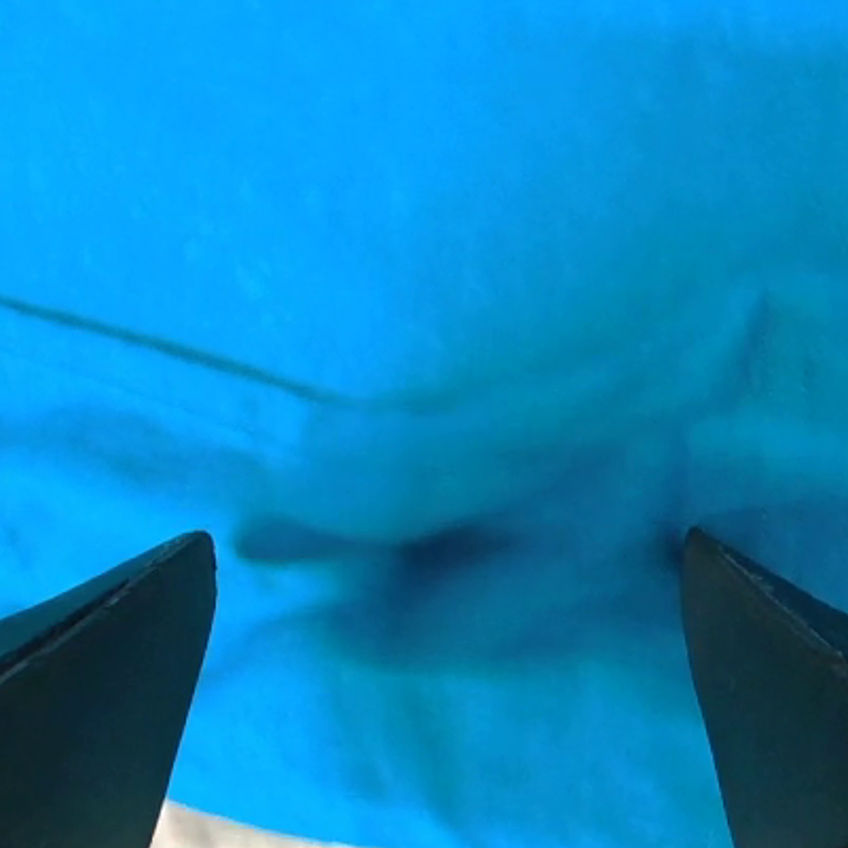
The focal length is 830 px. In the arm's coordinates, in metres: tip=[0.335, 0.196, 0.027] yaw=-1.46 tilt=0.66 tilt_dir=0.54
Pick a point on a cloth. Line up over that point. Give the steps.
Cloth: at (445, 275)
Going straight down, the gripper lands at: (467, 530)
Error right in the picture ~ -0.005 m
Error up in the picture ~ 0.049 m
Picture right, in the arm's axes = (cos(yaw), sin(yaw)) = (cos(-1.46), sin(-1.46)) = (0.111, -0.994)
Picture up, in the arm's axes = (-sin(yaw), cos(yaw)) = (0.994, 0.111)
Move = error right * picture right + error up * picture up = -0.005 * (0.111, -0.994) + 0.049 * (0.994, 0.111) = (0.048, 0.010) m
Target = tip + move = (0.335, 0.196) + (0.048, 0.010) = (0.383, 0.206) m
Distance to move = sqrt(0.048**2 + 0.010**2) = 0.049 m
Lined up already (within 0.02 m)? 0.049 >= 0.02, so no
